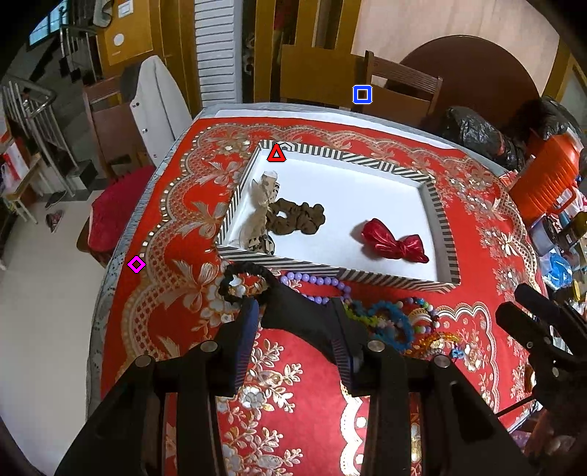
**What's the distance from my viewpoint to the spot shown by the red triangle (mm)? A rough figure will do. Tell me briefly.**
Roughly 387mm.

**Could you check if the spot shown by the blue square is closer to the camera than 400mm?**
no

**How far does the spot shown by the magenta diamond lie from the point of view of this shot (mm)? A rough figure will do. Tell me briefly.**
262mm from the camera.

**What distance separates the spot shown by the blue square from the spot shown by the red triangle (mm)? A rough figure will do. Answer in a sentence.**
My estimate is 694mm.

